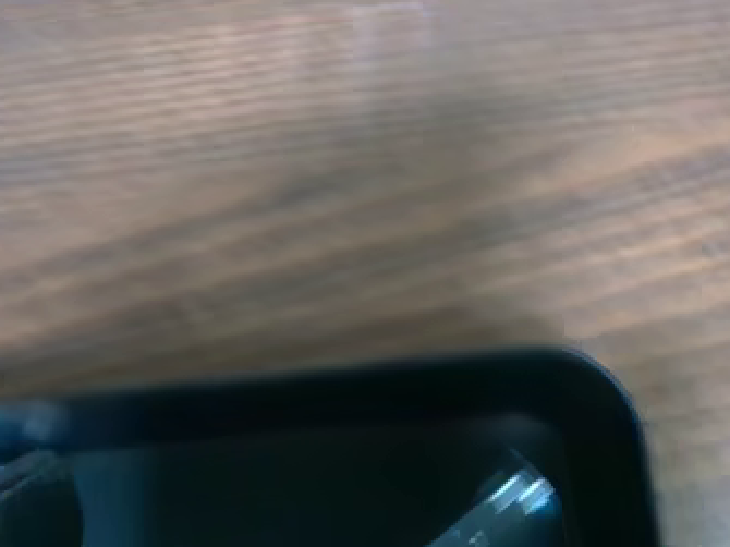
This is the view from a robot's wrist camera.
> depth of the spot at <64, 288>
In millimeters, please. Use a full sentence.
Along the camera's viewing axis, the spot at <64, 288> is 214 millimeters out.
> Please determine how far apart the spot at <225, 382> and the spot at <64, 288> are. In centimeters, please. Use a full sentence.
The segment joining the spot at <225, 382> and the spot at <64, 288> has a length of 8.2 centimeters.
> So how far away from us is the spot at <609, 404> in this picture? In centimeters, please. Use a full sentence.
The depth of the spot at <609, 404> is 15.1 centimeters.
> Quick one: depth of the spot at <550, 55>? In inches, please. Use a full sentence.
Seen from the camera, the spot at <550, 55> lies at a depth of 8.8 inches.
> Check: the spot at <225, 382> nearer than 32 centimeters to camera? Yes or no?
yes
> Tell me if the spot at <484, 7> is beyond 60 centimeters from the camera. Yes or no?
no
